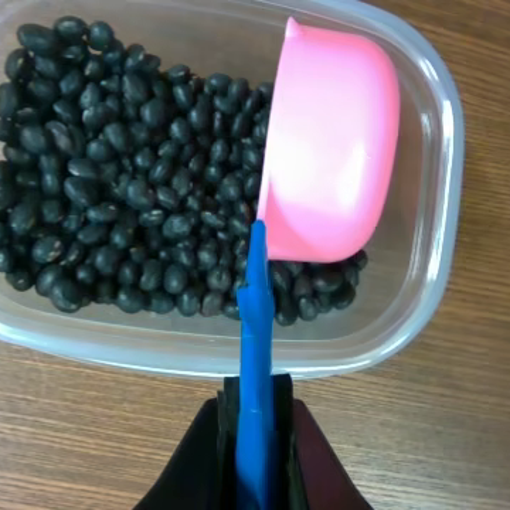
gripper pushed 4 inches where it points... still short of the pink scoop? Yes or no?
no
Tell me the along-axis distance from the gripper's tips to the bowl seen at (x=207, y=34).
6.2 inches
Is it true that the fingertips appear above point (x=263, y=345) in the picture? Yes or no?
no
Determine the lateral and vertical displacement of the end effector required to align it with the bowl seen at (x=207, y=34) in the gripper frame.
left 0.9 inches and up 3.0 inches
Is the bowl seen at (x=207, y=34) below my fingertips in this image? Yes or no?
no
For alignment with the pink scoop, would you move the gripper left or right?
right
